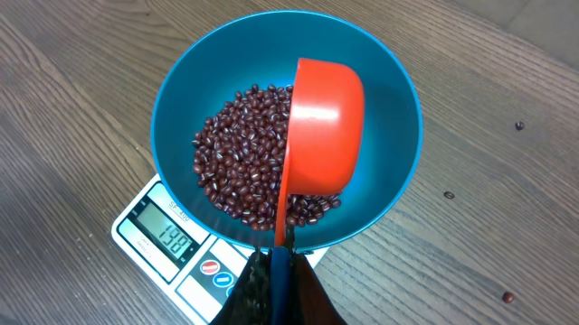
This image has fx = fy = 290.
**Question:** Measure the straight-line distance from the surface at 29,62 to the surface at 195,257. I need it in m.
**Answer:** 0.304

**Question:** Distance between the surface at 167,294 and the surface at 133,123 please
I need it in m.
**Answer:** 0.173

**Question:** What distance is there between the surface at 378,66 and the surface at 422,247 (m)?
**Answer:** 0.159

